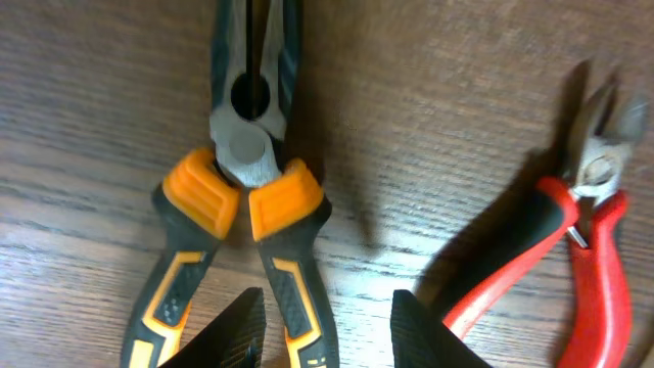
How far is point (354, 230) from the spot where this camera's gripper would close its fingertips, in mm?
25

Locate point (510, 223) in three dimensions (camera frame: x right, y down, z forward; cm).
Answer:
(5.9, 1.3, 10.5)

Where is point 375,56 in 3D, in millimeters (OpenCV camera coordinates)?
(14, -34, 89)

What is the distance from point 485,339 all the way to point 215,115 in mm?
123

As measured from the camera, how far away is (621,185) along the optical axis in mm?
104

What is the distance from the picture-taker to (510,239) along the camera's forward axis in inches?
3.91

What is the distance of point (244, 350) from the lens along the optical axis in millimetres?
75

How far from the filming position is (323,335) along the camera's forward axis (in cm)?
9.6

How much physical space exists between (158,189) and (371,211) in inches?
2.39

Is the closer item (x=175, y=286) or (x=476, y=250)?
(x=175, y=286)

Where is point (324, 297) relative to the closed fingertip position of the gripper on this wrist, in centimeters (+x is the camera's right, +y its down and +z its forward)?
(0.0, -0.1, 0.3)

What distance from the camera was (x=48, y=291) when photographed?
0.111 m

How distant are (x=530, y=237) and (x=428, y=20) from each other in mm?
68

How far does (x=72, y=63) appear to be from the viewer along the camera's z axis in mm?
88

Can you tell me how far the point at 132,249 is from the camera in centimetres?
10.7

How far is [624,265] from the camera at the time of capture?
11.4 cm

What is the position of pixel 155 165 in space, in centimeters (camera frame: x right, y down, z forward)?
(-5.0, -0.5, 9.8)

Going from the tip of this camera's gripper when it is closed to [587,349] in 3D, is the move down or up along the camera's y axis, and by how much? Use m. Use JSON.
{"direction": "down", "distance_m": 0.024}

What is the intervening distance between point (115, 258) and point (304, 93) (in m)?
0.081

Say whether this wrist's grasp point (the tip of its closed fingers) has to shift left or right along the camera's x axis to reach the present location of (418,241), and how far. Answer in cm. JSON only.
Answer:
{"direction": "right", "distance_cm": 3.1}

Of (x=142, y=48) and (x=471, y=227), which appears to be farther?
(x=471, y=227)

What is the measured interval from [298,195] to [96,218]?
0.068 m

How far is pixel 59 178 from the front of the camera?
9.8 centimetres

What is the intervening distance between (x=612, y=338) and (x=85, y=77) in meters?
0.180
